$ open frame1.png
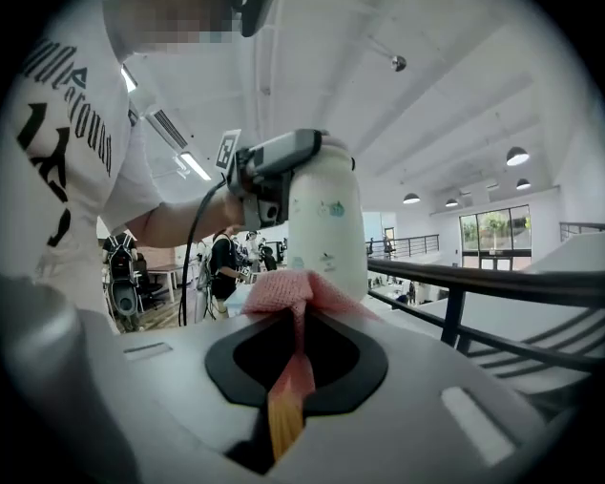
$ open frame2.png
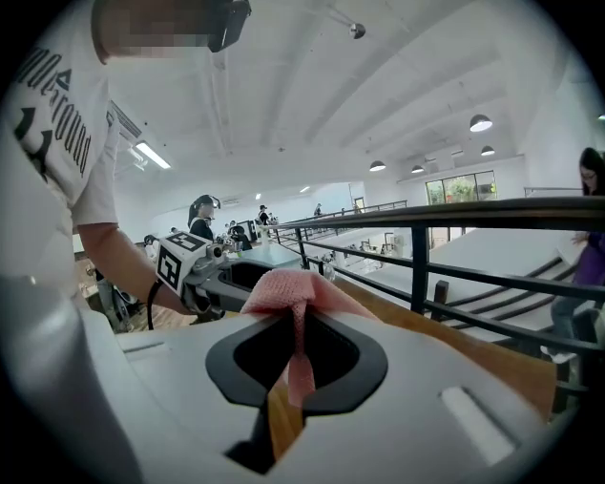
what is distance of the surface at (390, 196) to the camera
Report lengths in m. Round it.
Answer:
The surface at (390, 196) sits about 5.70 metres away.
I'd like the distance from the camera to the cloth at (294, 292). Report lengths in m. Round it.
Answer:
That's 0.10 metres.
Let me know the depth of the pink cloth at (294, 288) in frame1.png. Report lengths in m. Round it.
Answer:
Roughly 0.10 metres.
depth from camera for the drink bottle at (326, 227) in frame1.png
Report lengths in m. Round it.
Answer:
That's 0.11 metres.
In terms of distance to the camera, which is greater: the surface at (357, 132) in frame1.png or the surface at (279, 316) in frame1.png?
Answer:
I'd go with the surface at (357, 132) in frame1.png.
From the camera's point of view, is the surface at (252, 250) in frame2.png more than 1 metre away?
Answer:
yes
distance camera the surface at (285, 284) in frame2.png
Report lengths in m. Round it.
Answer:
0.10 metres or so.
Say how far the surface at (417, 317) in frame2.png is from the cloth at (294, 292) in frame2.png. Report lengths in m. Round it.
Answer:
Roughly 0.47 metres.
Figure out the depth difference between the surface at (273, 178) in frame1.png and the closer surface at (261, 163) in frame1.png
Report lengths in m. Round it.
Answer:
Around 0.03 metres deeper.
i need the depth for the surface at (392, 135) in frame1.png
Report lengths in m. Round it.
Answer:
Somewhere near 2.77 metres.
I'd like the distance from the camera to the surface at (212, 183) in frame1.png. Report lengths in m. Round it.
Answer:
Roughly 3.93 metres.
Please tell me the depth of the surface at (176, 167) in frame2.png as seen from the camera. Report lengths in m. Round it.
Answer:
Close to 3.12 metres.
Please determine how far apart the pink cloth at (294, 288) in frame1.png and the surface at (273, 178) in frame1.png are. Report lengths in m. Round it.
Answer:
About 0.14 metres.
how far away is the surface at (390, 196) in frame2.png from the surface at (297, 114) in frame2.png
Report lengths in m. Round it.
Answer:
It's about 5.12 metres.
